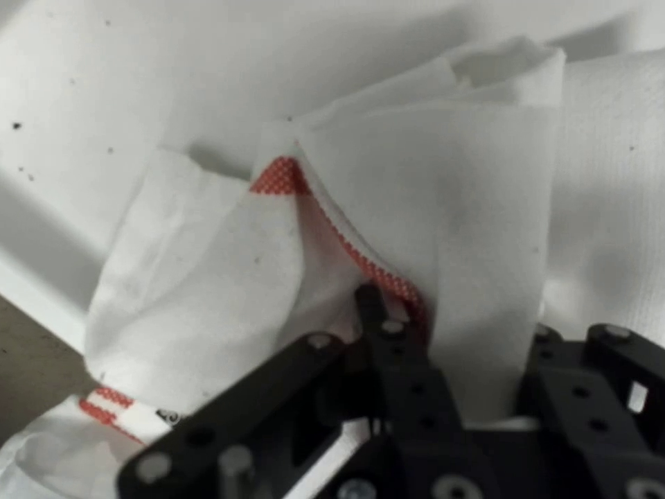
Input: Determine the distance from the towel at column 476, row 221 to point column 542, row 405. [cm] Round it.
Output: 5 cm.
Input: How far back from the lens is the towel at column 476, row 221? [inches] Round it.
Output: 5 in.
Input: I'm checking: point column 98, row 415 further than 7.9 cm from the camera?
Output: Yep.
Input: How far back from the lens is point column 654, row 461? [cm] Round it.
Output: 8 cm.
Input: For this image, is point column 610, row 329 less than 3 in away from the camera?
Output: Nope.
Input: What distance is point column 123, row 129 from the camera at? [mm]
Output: 157 mm.
